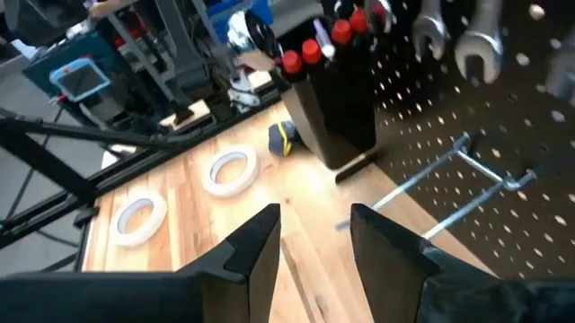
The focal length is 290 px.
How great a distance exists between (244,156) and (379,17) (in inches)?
16.32

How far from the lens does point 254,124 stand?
2.111 feet

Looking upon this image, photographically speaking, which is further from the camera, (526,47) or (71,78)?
(71,78)

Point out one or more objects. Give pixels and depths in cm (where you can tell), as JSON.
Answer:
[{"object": "wire hook", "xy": [480, 166]}, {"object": "bin", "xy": [337, 99], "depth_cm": 26.0}]

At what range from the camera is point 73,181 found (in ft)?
2.029

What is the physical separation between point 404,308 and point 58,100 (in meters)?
2.760

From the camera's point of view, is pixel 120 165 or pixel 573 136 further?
pixel 120 165

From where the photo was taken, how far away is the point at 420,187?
0.361 meters

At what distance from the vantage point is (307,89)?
0.785 ft

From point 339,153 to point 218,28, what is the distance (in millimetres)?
2355

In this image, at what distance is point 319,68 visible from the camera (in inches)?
8.97

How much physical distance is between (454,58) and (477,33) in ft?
0.100

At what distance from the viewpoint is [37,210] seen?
0.678 m

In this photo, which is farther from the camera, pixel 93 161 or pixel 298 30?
pixel 93 161

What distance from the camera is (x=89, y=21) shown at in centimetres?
196.2

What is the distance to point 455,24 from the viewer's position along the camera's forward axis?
176 millimetres

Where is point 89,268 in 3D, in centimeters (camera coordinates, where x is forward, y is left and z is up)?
(52.8, 36.6, -19.4)

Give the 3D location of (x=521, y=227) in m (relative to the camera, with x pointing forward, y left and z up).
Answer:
(0.224, -0.182, -0.050)
